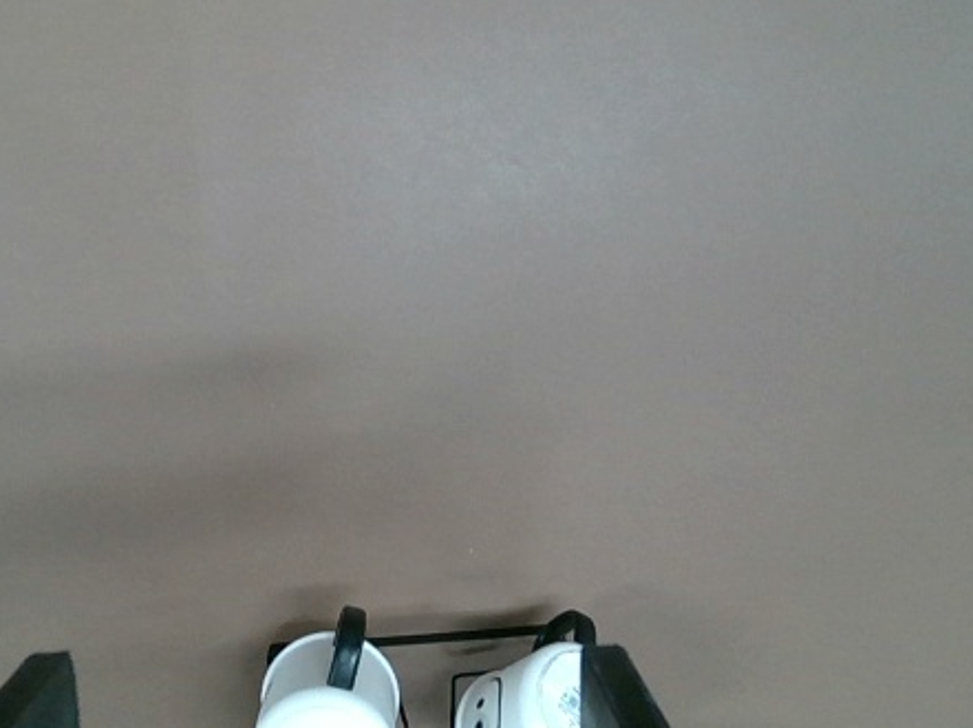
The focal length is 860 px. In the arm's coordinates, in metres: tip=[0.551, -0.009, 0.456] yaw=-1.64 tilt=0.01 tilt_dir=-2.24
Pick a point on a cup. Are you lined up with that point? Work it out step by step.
Cup: at (329, 700)
Spot straight below the gripper: (361, 360)
Error right in the picture: about -0.020 m
Error up in the picture: about -0.181 m
Picture right, in the arm's axes = (cos(yaw), sin(yaw)) = (cos(-1.64), sin(-1.64)) = (-0.069, -0.998)
Picture up, in the arm's axes = (-sin(yaw), cos(yaw)) = (0.998, -0.069)
Move = error right * picture right + error up * picture up = -0.020 * (-0.069, -0.998) + (-0.181) * (0.998, -0.069) = (-0.179, 0.032) m
New position = tip + move = (0.551, -0.009) + (-0.179, 0.032) = (0.372, 0.023) m
Length of the move = sqrt((-0.179)^2 + 0.032^2) = 0.182 m
Lined up (within 0.02 m)? 0.182 >= 0.02, so no
